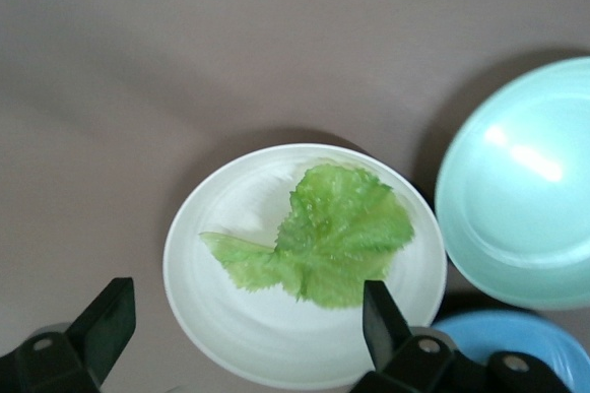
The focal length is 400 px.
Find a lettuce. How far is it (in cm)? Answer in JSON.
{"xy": [326, 237], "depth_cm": 31.8}
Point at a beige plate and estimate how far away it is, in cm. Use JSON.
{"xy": [189, 282], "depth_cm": 33.2}
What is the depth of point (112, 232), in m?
0.35
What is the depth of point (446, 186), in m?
0.30
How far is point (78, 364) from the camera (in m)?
0.10
